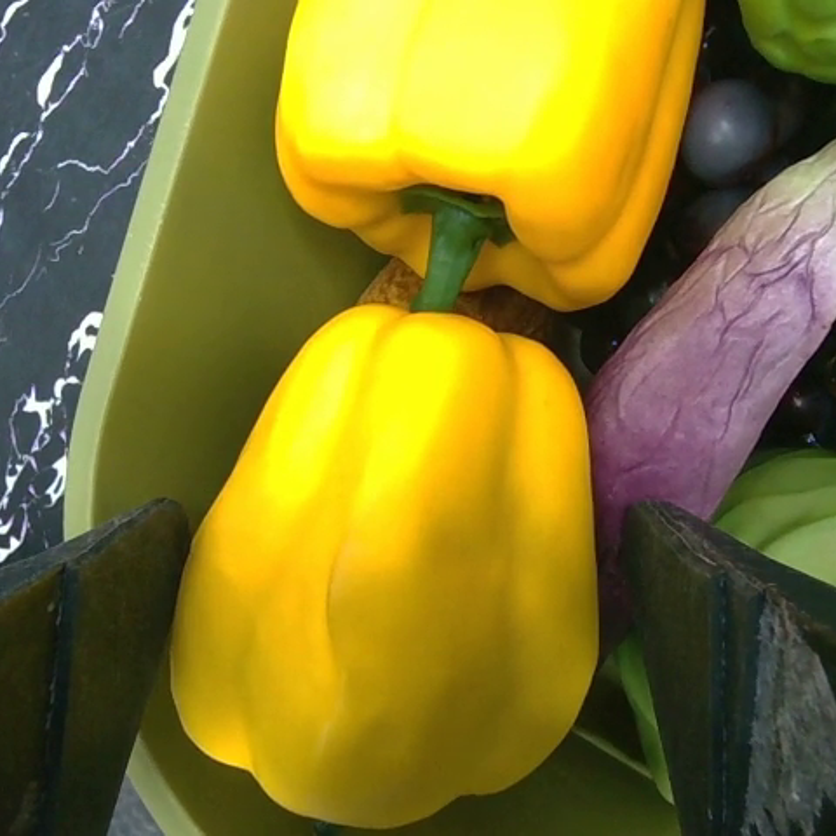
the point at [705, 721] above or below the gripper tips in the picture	Below.
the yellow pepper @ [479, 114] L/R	Right.
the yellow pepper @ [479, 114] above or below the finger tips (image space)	Above.
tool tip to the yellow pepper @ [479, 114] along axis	1.0 inches.
